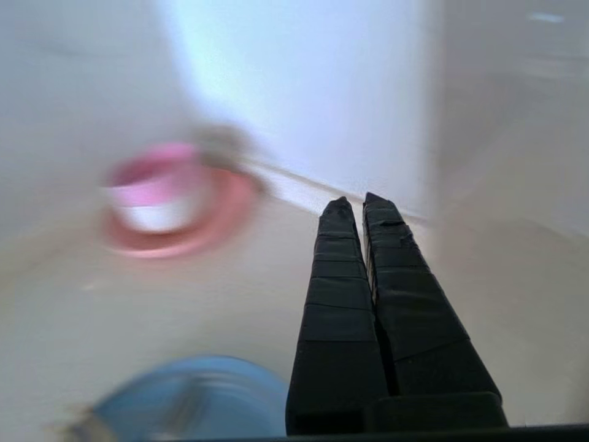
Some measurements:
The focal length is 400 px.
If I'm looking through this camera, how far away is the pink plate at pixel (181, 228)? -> 0.537 m.
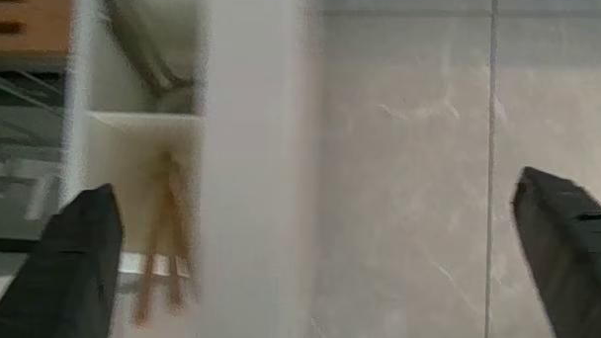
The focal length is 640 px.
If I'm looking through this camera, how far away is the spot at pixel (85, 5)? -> 0.326 m.
